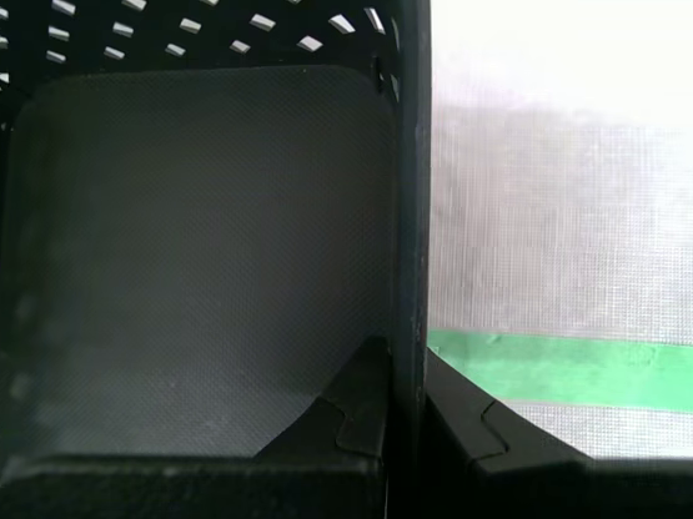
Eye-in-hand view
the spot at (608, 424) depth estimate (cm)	13.7
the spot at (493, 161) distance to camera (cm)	15.1
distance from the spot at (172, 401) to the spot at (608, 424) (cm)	13.1
